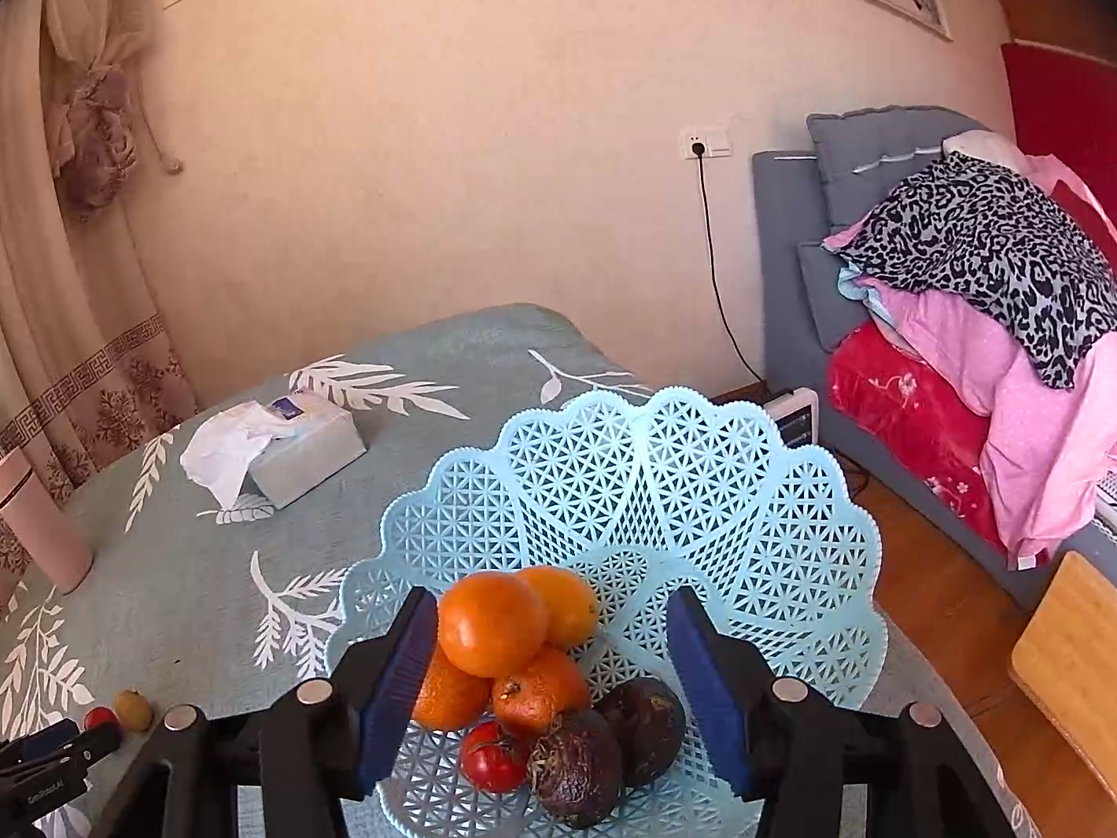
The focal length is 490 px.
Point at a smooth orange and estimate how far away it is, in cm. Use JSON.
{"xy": [494, 622], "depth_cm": 16.0}
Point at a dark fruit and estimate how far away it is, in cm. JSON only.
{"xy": [642, 710], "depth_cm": 14.6}
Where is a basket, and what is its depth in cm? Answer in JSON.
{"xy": [677, 490], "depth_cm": 23.4}
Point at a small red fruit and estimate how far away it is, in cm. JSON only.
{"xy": [494, 757], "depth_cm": 14.2}
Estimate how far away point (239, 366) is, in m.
1.060
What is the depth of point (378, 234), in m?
1.022
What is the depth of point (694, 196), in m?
1.185
